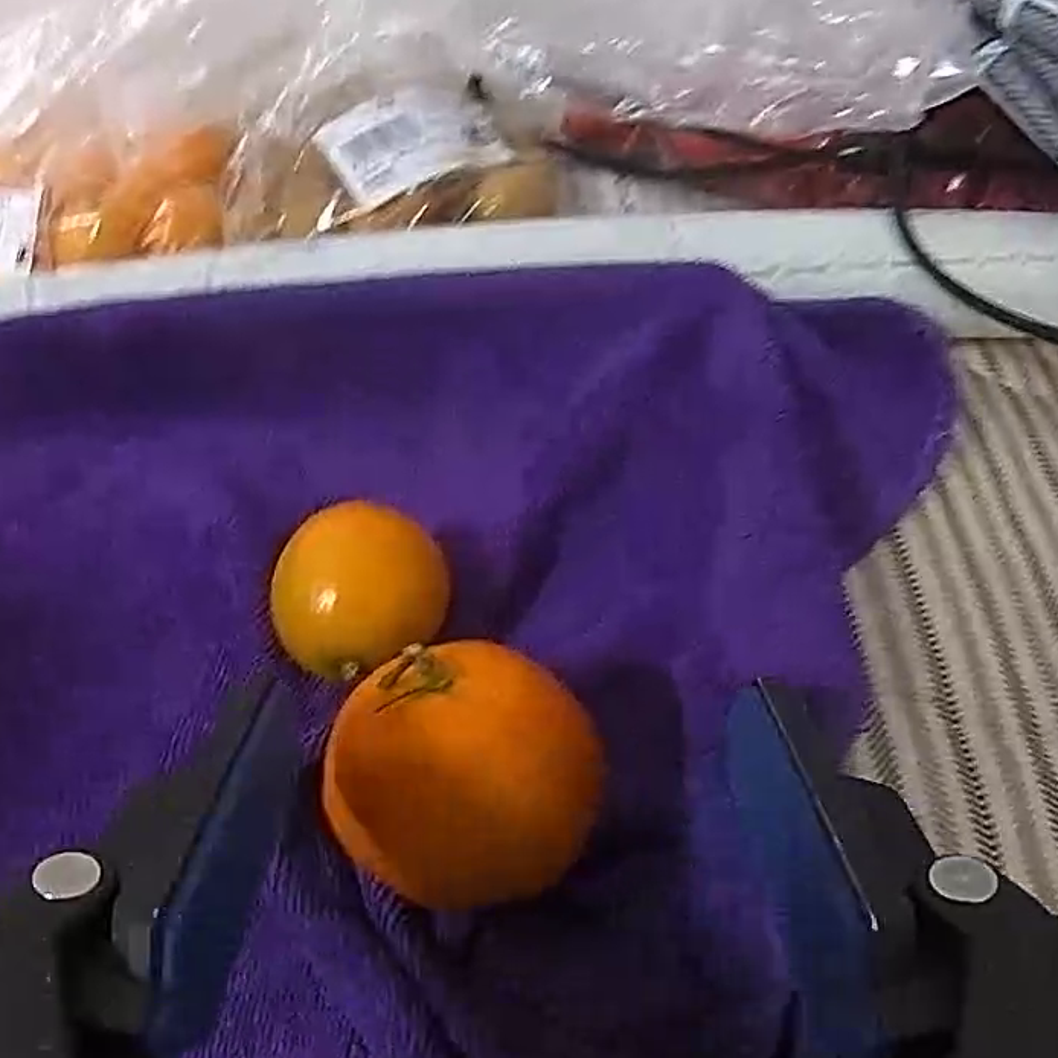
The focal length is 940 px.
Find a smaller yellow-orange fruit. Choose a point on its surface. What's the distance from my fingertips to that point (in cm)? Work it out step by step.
Where the fingertips would meet: at (521, 714), depth ~ 12.9 cm
Smaller yellow-orange fruit: at (360, 586), depth ~ 16.3 cm
Ahead = object depth - fingertip depth = 16.3 - 12.9 = 3.4 cm
Right of the fingertips ~ -2.8 cm
Down from the fingertips ~ -1.3 cm
Total distance = sqrt(ahead**2 + right**2 + down**2) = sqrt(3.4**2 + (-2.8)**2 + (-1.3)**2) = 4.6 cm
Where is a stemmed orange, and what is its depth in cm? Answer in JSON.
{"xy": [467, 776], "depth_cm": 12.5}
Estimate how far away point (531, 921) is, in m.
0.136
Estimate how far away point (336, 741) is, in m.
0.136
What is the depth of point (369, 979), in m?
0.130
